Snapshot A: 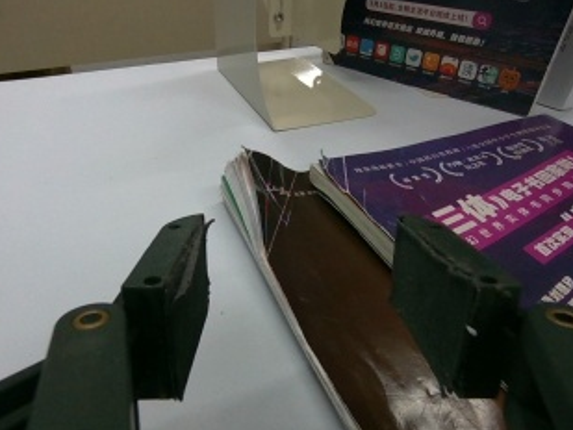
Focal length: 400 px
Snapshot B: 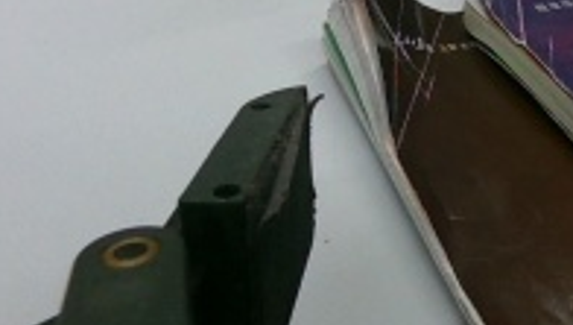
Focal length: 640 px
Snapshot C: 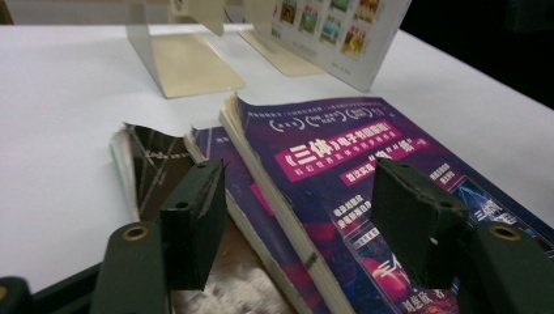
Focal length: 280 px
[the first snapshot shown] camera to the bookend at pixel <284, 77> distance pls About 13.7 in.
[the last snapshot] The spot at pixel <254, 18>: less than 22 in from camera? Yes.
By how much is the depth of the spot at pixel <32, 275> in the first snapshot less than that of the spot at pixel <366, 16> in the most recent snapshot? 5.4 in.
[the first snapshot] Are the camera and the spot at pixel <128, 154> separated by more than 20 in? No.
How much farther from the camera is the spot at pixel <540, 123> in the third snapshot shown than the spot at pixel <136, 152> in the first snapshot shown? 5.5 in.
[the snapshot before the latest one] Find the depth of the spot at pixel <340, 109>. About 7.4 in.
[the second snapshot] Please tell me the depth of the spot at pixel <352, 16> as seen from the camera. About 7.0 in.
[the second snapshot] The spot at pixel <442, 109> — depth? About 6.7 in.
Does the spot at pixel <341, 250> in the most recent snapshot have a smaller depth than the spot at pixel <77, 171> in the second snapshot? Yes.
